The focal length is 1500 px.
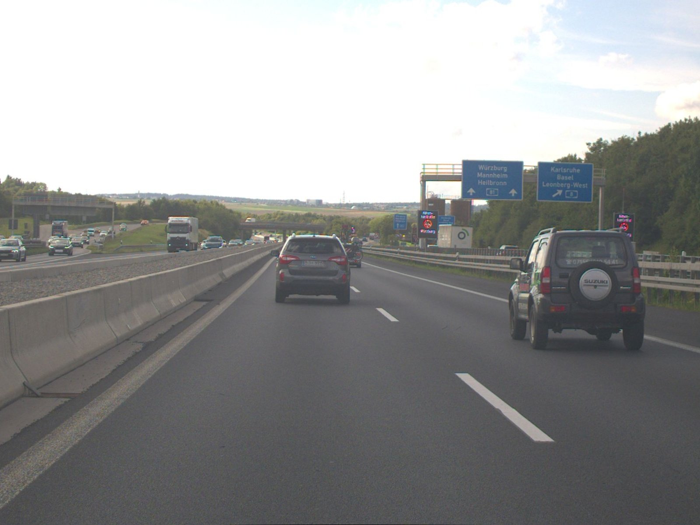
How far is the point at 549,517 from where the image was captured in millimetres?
8435

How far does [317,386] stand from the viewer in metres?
16.1

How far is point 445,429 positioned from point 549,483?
2.65m

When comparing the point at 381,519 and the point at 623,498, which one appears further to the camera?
the point at 623,498

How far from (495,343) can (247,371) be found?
21.7 feet

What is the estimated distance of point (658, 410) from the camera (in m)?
14.0

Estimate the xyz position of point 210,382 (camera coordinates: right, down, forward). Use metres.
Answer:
(-1.53, 1.30, 16.37)

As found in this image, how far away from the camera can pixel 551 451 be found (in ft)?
36.5

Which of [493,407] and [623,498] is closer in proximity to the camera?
[623,498]

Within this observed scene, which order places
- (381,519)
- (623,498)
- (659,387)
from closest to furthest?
(381,519), (623,498), (659,387)

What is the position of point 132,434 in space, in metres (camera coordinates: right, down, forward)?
(-1.74, 1.37, 12.01)

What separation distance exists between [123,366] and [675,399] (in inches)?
278

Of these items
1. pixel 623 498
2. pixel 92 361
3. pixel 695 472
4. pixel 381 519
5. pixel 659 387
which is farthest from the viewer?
pixel 92 361

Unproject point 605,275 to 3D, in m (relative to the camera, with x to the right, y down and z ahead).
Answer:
(3.37, 0.18, 19.80)

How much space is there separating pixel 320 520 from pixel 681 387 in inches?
344

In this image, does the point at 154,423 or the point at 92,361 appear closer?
the point at 154,423

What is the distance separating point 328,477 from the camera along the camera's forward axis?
9.83 m

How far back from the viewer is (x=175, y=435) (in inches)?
463

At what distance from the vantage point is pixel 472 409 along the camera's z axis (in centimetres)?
1385

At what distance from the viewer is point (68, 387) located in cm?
1584

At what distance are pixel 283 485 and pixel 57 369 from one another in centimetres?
701

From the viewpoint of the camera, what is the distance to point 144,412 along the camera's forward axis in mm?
13406

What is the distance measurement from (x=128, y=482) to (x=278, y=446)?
1.96 meters
